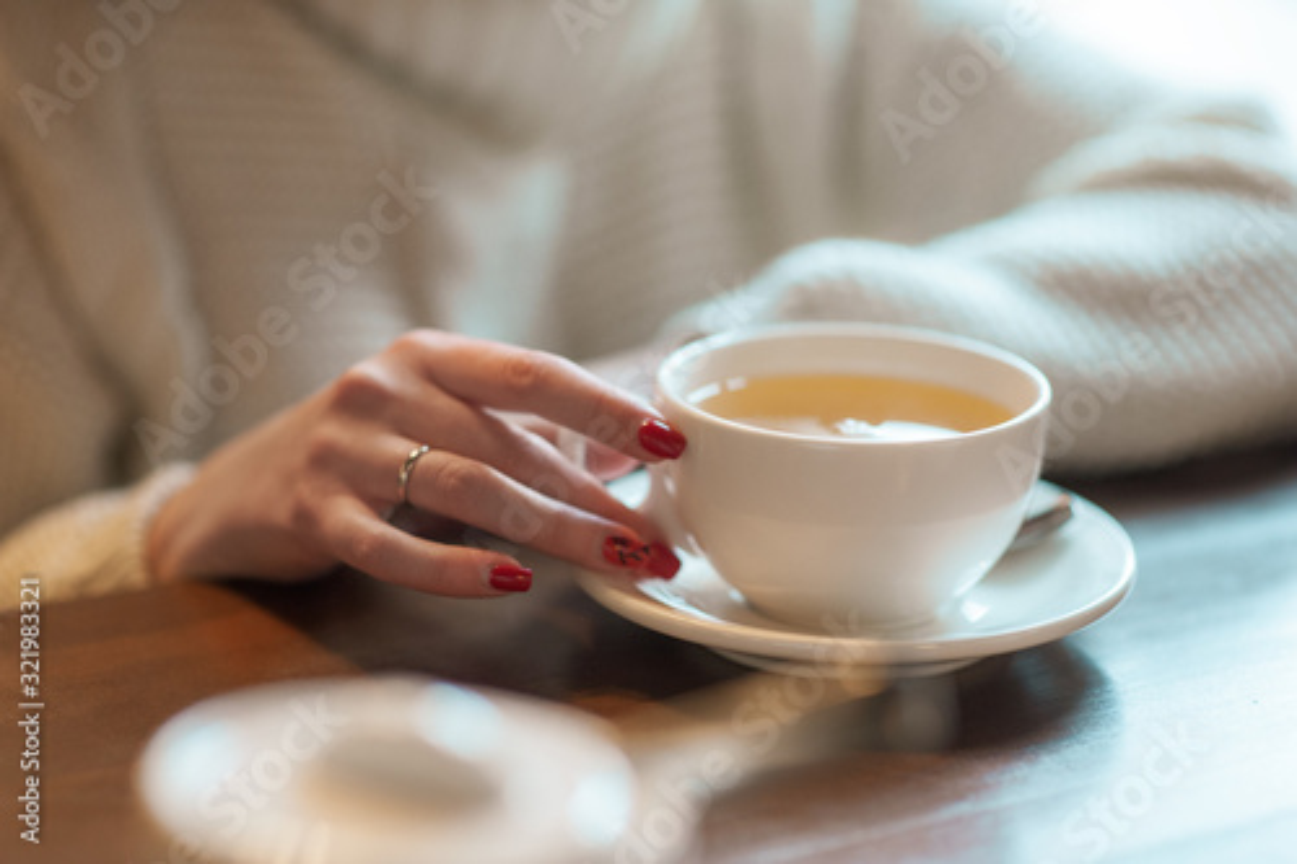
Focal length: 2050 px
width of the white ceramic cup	10 cm
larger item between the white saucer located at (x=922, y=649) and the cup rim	the white saucer
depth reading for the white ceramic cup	52 cm
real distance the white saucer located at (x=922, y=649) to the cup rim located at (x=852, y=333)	11 cm
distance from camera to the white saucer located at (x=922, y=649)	52 cm
